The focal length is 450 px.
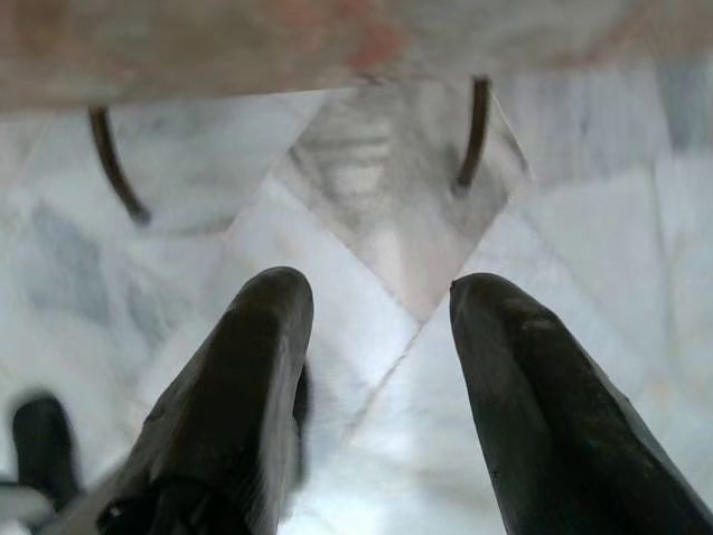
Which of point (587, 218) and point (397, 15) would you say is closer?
point (397, 15)

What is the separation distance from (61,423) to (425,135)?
63.1 cm

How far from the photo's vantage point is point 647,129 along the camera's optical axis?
2.103 ft

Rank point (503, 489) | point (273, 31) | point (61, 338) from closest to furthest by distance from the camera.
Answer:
1. point (503, 489)
2. point (273, 31)
3. point (61, 338)

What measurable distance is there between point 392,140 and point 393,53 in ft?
0.852

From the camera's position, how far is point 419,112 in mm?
631

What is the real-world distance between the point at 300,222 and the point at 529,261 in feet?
1.072

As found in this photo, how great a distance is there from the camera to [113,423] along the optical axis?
0.606 metres

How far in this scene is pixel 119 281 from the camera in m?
0.614

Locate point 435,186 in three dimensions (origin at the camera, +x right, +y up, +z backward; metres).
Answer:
(0.113, 0.114, -0.630)

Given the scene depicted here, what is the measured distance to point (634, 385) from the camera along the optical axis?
63.1cm

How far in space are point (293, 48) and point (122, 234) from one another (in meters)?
0.404

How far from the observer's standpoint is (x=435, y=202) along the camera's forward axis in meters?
0.630

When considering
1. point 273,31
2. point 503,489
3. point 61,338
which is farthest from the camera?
point 61,338

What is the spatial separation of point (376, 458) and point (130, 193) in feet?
1.560

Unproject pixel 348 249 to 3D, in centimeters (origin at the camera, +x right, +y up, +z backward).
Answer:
(-1.0, 2.6, -62.7)

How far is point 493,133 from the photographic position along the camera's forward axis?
2.072ft

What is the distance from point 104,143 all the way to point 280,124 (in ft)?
0.744

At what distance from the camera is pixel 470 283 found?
92 mm

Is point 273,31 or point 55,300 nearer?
point 273,31

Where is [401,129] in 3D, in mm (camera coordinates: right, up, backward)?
(64, 194, -630)

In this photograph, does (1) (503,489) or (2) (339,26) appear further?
(2) (339,26)

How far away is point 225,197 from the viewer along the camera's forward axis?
625 mm
